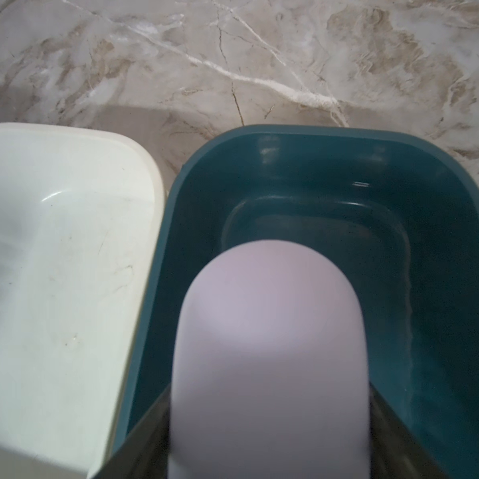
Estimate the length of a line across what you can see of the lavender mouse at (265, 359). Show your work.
True span ≈ 5.2 cm
Edge pixels: (173, 359), (367, 359)
Span in the image = 367 - 173 = 194 px
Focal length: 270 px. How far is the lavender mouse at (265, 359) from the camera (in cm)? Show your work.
Distance from the camera = focal length × true span / span in the image = 270 × 5.2 / 194 = 7.2 cm
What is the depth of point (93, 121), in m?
0.243
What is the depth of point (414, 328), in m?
0.170
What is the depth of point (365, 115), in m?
0.219
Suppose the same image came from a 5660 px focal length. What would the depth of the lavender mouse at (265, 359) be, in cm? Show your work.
Distance from the camera = focal length × true span / span in the image = 5660 × 5.2 / 194 = 151.7 cm
